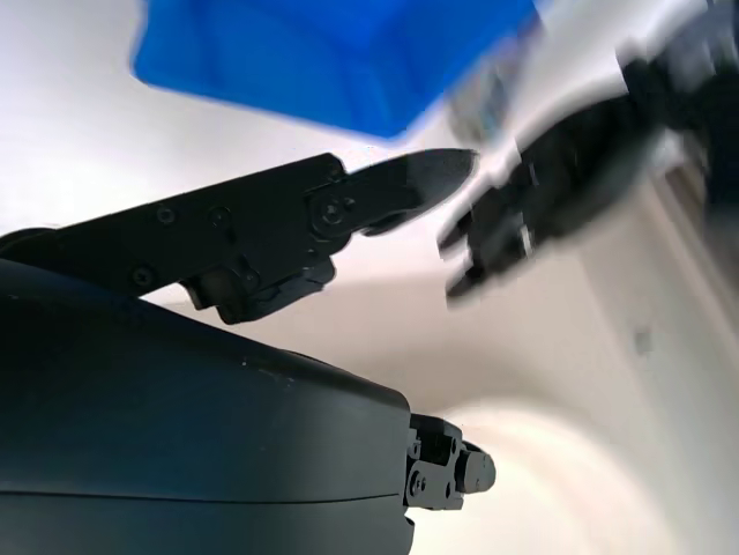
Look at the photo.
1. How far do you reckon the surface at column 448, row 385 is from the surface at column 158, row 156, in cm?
48.4 cm.
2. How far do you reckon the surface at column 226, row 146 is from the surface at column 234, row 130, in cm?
1.6 cm.
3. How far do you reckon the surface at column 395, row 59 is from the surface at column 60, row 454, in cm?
28.2 cm.
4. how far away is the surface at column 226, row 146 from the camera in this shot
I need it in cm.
31.7 cm.
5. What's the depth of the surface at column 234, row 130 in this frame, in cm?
30.6 cm.
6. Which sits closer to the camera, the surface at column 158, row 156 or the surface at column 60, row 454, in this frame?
The surface at column 60, row 454.
